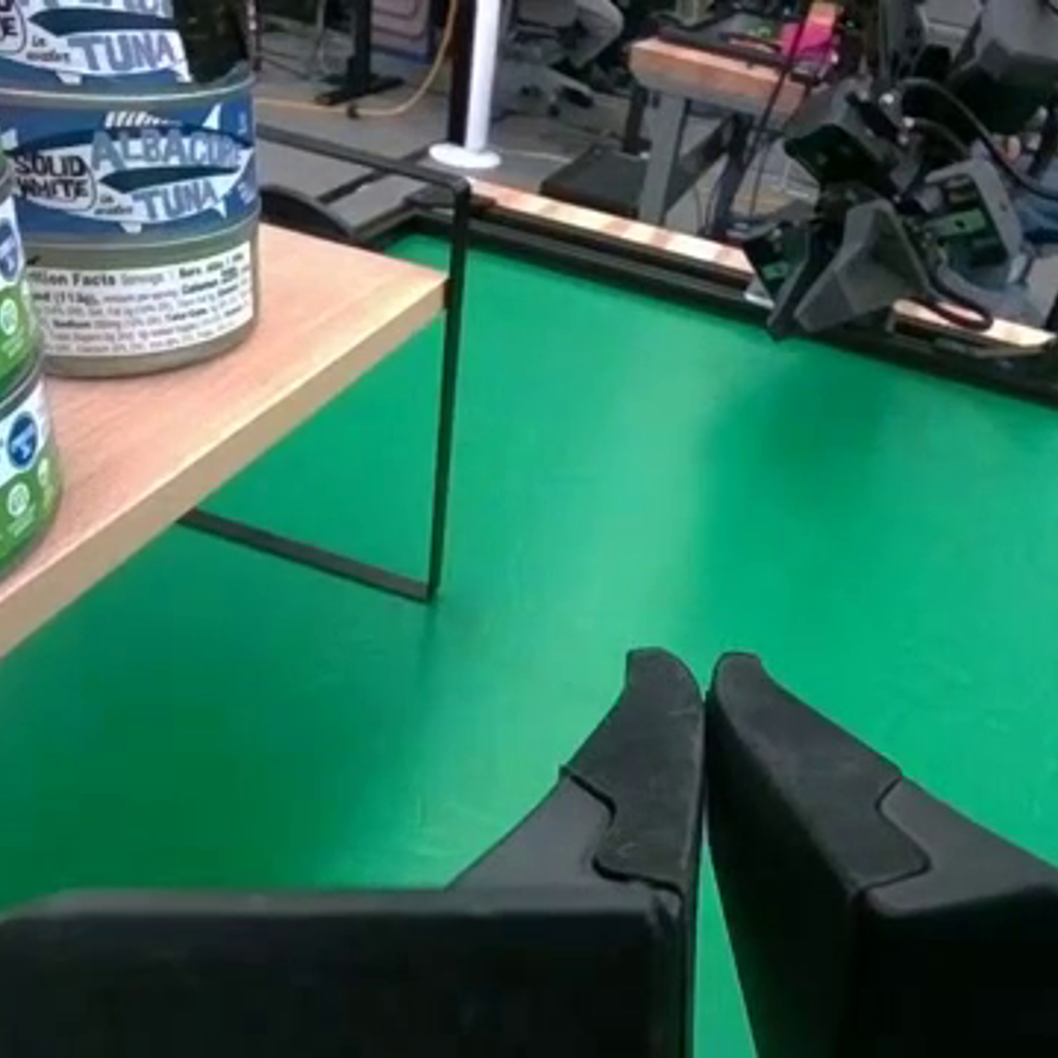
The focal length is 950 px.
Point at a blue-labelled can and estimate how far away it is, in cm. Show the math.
Location: (136, 163)
Opposite edges: (123, 95), (133, 233)
Size in pixels = √((133 − 123)² + (233 − 95)²) = 138 px
Real size ≈ 2.9 cm
Depth = focal length × real size / size in pixels = 950 × 2.9 / 138 = 20.0 cm
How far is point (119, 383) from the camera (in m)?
0.240
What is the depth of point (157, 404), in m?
0.238
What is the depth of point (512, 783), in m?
0.348
